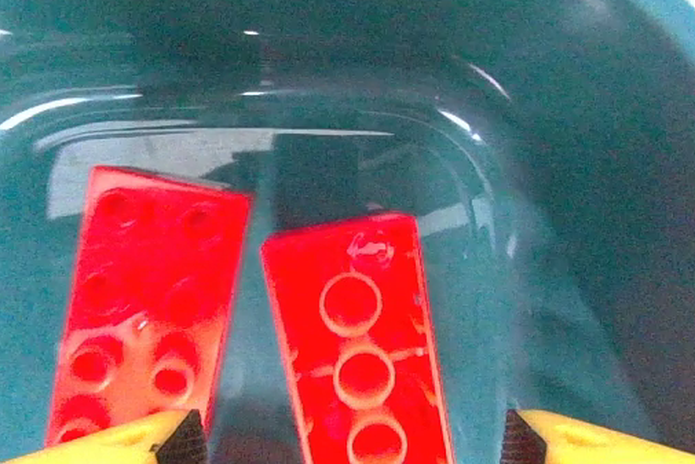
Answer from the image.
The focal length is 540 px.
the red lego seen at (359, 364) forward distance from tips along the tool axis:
23 mm
